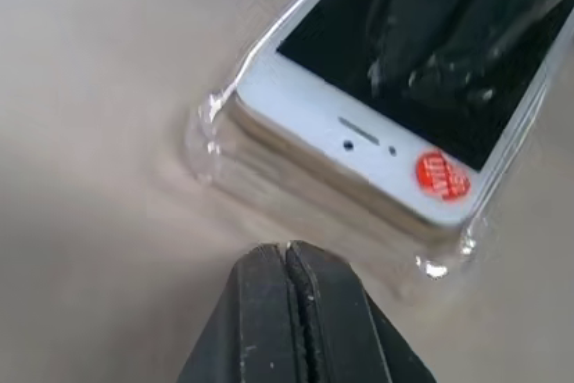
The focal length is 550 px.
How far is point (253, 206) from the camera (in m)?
0.111
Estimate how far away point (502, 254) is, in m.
0.111
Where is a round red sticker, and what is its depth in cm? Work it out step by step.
Pixel: (444, 181)
Edges: (417, 160), (463, 196)
Apparent size = sqrt((463 - 417)**2 + (196 - 160)**2) = 58 px
True size ~ 1.1 cm
Depth = focal length * true size / apparent size = 550 * 1.1 / 58 = 10.4 cm
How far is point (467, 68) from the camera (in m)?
0.104
